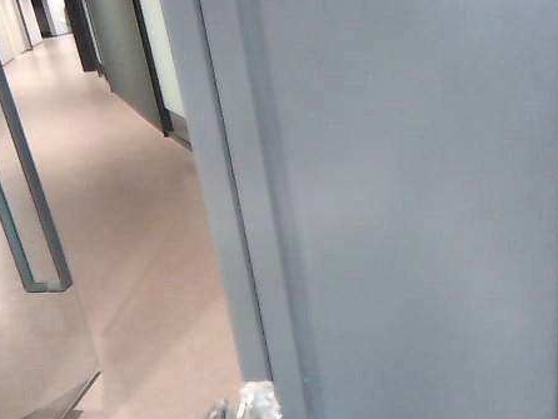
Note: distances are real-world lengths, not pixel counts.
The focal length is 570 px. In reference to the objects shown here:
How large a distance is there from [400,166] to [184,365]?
65.01 inches

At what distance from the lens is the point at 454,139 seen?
0.377 metres

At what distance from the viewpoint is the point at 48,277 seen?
1.730m

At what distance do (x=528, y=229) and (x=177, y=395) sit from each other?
1567mm

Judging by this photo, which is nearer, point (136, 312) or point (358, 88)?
point (358, 88)

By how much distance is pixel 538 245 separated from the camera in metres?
0.395

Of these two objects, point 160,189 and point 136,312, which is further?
point 160,189

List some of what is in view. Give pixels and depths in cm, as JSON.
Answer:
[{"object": "grey wall panel", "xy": [422, 178], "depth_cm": 39.3}]

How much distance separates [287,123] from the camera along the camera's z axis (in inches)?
15.51

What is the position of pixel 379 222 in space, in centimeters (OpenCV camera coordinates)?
(7.3, 0.9, 41.2)

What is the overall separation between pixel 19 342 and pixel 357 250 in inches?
80.99

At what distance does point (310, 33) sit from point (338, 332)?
235mm

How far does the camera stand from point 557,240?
1.280 ft

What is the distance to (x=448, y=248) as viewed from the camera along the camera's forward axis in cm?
41.0

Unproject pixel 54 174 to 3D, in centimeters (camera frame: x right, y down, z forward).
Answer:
(-158.6, -24.9, 406.4)

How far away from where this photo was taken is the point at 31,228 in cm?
167.8

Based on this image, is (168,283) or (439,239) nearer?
(439,239)

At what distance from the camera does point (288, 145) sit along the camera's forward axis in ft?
1.316
